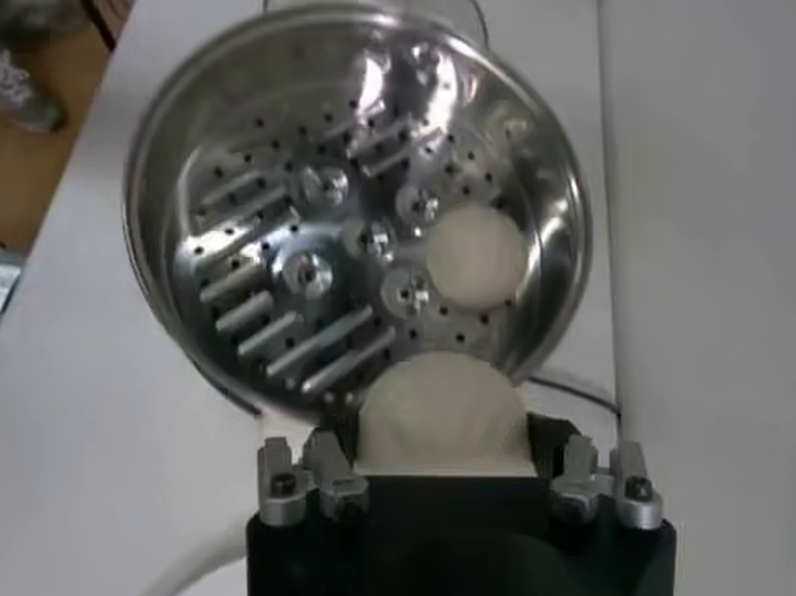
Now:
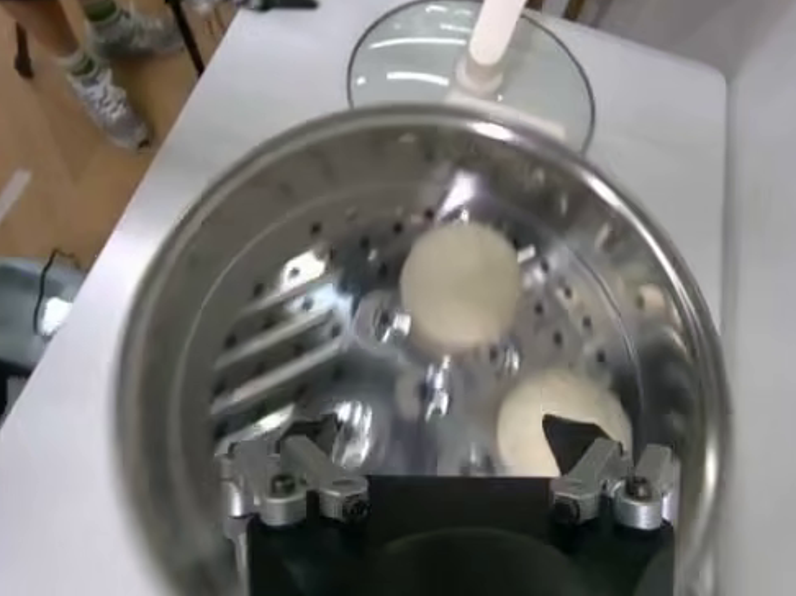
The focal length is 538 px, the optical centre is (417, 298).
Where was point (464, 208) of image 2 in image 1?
[380, 98]
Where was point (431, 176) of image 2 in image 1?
[350, 71]
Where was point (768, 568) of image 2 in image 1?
[653, 367]
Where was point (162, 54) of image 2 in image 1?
[63, 32]
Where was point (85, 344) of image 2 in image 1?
[58, 268]
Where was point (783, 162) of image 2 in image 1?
[640, 58]
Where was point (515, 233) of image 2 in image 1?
[420, 112]
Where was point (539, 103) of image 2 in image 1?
hidden
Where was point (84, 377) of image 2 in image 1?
[62, 296]
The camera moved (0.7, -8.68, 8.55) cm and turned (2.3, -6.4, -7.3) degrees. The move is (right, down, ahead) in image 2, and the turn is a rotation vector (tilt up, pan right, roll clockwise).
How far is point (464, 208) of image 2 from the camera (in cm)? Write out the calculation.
Same point in image 1: (380, 98)
Lens distortion: small
Corrected for the turn = (380, 98) rotated by (-2.3, 6.4, 7.3) degrees = (464, 123)
Shift in y = 123 - 208 = -85 px
Pixels from centre = 123 - 298 = -175 px
Depth = (focal length * move down - pixels from centre * move ahead) / shift = (538 * (-8.68) - (-175) * 8.55) / (-85) = (-4669.84 - (-1496.25)) / (-85) = -3173.59 / (-85) = 37.3 cm
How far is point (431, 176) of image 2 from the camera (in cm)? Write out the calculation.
Same point in image 1: (350, 71)
Lens distortion: small
Corrected for the turn = (350, 71) rotated by (-2.3, 6.4, 7.3) degrees = (438, 94)
Shift in y = 94 - 176 = -82 px
Pixels from centre = 94 - 298 = -204 px
Depth = (focal length * move down - pixels from centre * move ahead) / shift = (538 * (-8.68) - (-204) * 8.55) / (-82) = (-4669.84 - (-1744.2)) / (-82) = -2925.64 / (-82) = 35.7 cm
